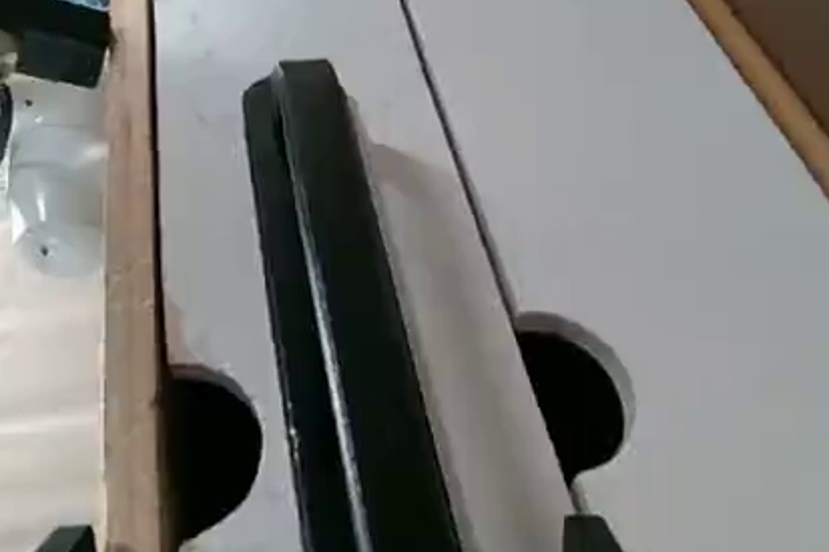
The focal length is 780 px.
the drawer at <209, 207> side relative to gripper (left/right) ... Left
wrist-cam end effector alignment to the black handle at <352, 428> ... Right by 0.00 meters, then up by 0.03 meters
